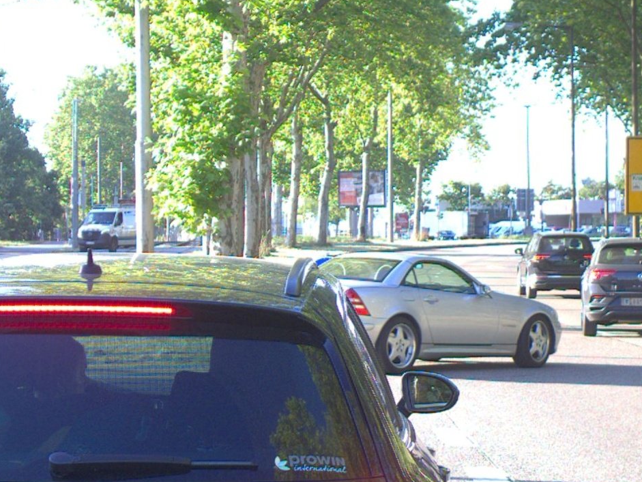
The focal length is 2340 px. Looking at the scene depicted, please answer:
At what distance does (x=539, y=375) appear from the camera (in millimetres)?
25168

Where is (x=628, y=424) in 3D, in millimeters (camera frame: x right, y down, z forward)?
(2454, 1462, 18711)

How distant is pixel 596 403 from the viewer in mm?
21294

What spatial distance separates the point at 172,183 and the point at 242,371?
3605 centimetres

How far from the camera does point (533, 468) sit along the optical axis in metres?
15.1

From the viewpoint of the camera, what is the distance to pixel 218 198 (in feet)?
133

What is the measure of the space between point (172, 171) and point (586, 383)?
17.7 metres

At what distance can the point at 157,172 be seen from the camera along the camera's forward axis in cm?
4278

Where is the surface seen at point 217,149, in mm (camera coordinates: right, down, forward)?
(-1797, -1580, 40586)

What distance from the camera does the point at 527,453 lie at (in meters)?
16.2

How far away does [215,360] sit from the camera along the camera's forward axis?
5.08 metres

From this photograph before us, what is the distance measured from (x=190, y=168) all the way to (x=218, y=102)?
1.26m

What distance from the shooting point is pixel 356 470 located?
16.0ft

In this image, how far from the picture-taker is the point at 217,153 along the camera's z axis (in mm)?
40864

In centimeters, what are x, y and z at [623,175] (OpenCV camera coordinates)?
(865, -186, 6715)

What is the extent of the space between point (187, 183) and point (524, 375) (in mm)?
16659
